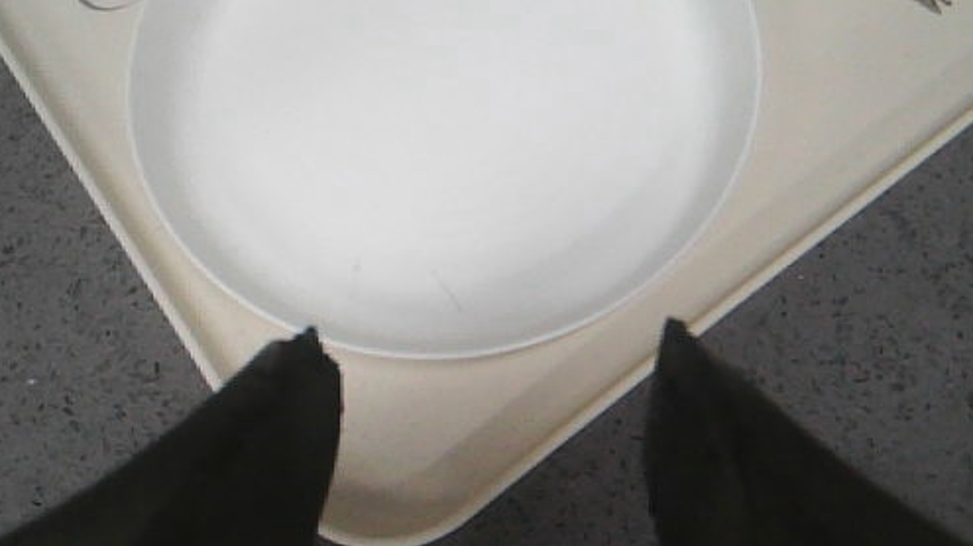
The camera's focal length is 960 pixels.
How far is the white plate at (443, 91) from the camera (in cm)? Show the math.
Physical size ≈ 18.3 cm
Edges: (130, 83), (757, 83)
Apparent size = 757 - 130 = 627 px
Depth = focal length * physical size / apparent size = 960 * 18.3 / 627 = 28.0 cm
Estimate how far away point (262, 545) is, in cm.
9.6
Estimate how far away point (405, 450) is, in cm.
25.5
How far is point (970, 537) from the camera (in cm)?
24.1
